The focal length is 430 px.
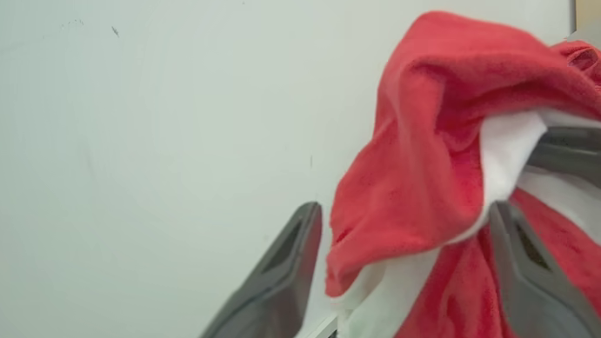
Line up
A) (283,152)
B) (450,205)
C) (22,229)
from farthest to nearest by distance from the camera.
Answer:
(283,152) > (22,229) > (450,205)

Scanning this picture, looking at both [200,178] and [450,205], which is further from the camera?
[200,178]

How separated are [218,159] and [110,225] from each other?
0.144 meters

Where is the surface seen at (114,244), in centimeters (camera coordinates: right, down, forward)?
(-19.8, 8.4, 50.9)

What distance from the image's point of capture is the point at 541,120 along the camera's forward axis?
12.3cm

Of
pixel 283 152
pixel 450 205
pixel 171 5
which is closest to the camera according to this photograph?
pixel 450 205

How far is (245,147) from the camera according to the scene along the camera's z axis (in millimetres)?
603

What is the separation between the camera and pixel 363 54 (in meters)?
0.731

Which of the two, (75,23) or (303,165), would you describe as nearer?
(75,23)

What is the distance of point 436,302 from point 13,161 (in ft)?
1.481

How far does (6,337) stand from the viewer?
453 millimetres

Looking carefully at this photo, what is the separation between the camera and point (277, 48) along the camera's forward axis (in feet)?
2.045

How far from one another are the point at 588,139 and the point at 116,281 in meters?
0.506

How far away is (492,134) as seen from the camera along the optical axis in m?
0.120

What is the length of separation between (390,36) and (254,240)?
430 millimetres

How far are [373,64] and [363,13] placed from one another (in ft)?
0.274

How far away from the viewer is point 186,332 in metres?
0.567

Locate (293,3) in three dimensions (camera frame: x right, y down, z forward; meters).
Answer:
(-0.007, -0.233, 0.634)

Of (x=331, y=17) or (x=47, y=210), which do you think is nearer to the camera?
(x=47, y=210)

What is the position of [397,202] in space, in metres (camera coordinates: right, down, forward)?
(0.028, 0.010, 0.122)

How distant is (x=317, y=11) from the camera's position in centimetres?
66.1

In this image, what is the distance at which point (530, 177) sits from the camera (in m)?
0.132

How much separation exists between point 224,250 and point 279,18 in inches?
12.77
